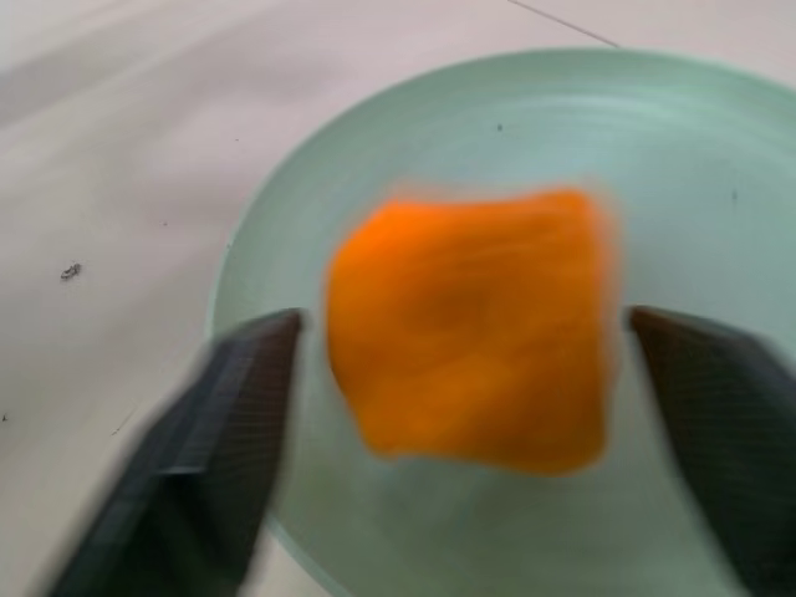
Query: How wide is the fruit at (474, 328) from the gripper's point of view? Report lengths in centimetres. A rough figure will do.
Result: about 5 cm
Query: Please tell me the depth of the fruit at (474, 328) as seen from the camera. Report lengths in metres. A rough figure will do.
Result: about 0.09 m
